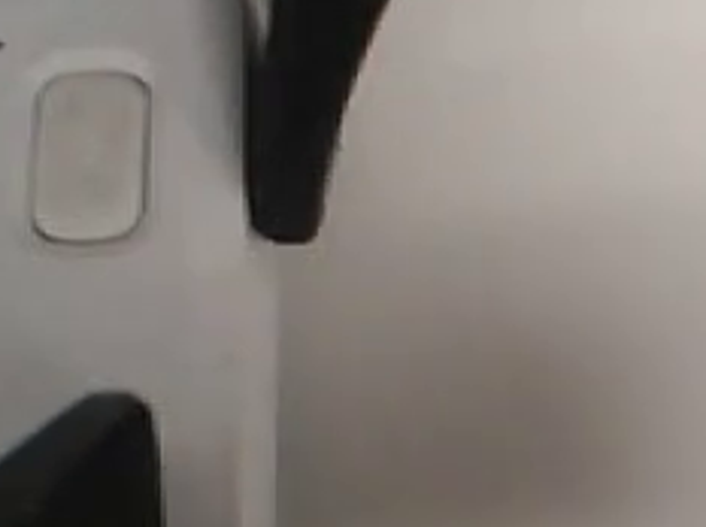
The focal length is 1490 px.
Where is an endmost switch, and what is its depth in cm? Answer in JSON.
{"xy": [95, 113], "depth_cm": 15.6}
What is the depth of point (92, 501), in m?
0.101
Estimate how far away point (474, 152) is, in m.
0.183
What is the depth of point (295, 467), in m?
0.172
